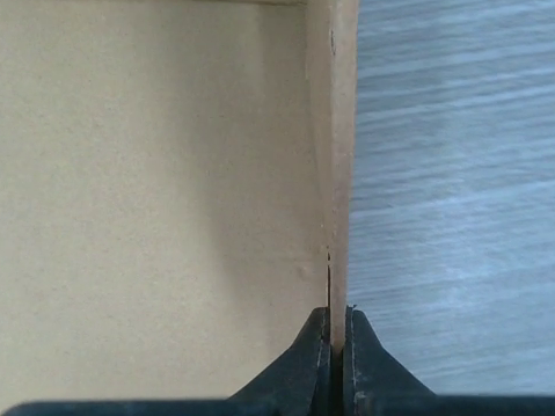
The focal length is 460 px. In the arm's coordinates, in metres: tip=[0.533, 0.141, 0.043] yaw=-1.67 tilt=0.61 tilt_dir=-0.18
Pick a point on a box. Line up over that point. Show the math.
Box: at (167, 117)
Spot straight below the gripper: (333, 294)
Gap right in the picture ~ -0.054 m
Gap up in the picture ~ 0.063 m
Picture right, in the arm's axes = (cos(yaw), sin(yaw)) = (cos(-1.67), sin(-1.67)) = (-0.099, -0.995)
Picture up, in the arm's axes = (-sin(yaw), cos(yaw)) = (0.995, -0.099)
Move = gap right * picture right + gap up * picture up = -0.054 * (-0.099, -0.995) + 0.063 * (0.995, -0.099) = (0.068, 0.047) m
New position = tip + move = (0.533, 0.141) + (0.068, 0.047) = (0.601, 0.188) m
Length of the move = sqrt(0.068**2 + 0.047**2) = 0.083 m
Lined up before moving (within 0.02 m)? 0.083 >= 0.02, so no
